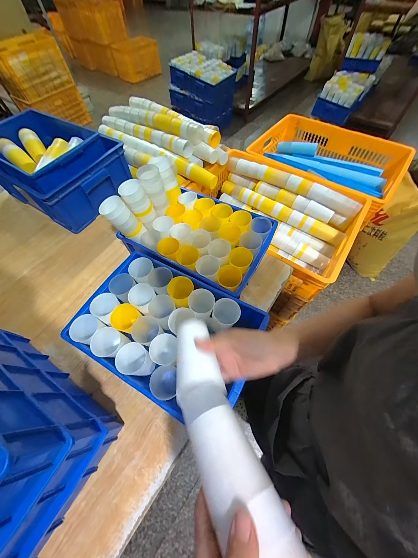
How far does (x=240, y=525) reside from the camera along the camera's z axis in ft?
0.516

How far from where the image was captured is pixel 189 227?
0.612 meters

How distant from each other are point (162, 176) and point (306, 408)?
2.222 feet

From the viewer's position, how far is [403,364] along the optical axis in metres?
0.173

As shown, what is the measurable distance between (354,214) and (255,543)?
0.959 meters

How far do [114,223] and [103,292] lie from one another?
0.603 feet

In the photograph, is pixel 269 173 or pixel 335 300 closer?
pixel 269 173

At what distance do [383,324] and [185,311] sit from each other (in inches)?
13.83

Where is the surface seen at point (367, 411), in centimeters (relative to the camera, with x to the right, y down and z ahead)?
(14.4, 12.1, 18.7)

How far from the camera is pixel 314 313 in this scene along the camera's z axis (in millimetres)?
1372

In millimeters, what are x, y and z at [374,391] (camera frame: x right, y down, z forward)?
(150, 102, 187)

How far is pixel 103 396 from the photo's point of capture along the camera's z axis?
494 millimetres

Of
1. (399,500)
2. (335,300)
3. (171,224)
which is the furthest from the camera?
(335,300)

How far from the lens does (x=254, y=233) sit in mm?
577

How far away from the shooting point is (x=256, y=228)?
629 mm

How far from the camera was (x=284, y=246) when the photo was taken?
0.880m

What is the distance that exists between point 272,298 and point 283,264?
0.127m

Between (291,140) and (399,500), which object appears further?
(291,140)

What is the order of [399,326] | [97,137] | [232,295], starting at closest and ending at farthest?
[399,326] < [232,295] < [97,137]

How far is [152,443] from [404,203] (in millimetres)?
1465

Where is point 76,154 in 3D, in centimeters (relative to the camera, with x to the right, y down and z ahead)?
(-43.3, -40.8, 67.3)

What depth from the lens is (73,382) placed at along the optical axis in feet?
1.674

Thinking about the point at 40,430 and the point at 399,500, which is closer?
the point at 399,500
